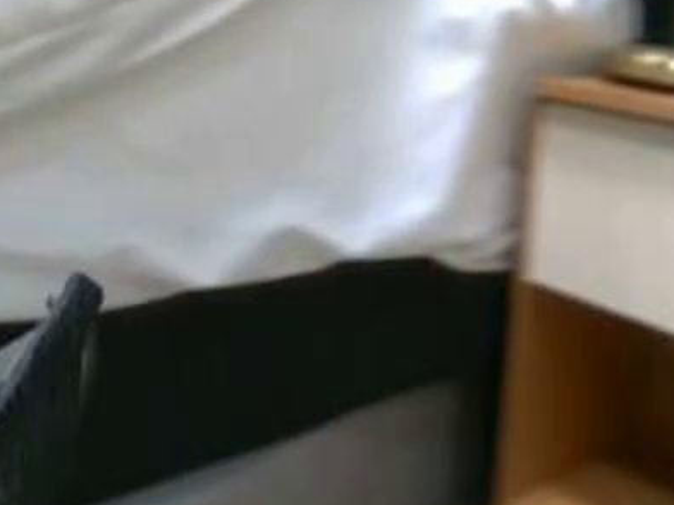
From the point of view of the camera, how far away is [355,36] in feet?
2.307

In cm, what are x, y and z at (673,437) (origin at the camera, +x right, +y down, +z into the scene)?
(42.6, 17.5, 102.0)

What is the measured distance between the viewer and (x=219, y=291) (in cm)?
67.9

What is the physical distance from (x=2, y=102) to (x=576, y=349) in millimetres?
655

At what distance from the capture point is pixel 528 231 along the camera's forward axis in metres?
0.836

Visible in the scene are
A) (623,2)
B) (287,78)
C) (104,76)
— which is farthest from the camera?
(623,2)

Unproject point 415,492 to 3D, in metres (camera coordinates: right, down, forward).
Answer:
(0.088, 0.202, 0.923)

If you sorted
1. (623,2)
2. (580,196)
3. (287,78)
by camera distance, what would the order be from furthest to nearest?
(623,2) → (580,196) → (287,78)

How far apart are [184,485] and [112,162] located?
0.712 feet

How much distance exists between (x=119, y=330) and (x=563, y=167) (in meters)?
0.427

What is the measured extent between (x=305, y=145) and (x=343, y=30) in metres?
0.079

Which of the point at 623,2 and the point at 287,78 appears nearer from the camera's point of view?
the point at 287,78

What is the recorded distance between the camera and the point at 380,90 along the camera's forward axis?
0.722 metres

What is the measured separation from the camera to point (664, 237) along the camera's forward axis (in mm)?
722

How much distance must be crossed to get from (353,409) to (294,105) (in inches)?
9.71

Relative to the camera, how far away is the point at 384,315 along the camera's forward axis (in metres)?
0.801

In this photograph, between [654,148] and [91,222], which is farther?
[654,148]

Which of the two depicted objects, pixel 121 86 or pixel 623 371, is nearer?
pixel 121 86

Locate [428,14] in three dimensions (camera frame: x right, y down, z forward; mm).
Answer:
(82, -156, 749)

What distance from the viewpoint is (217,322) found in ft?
2.246

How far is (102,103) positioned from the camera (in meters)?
0.566

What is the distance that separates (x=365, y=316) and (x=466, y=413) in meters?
0.241

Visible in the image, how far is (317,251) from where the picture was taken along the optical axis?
2.251 feet
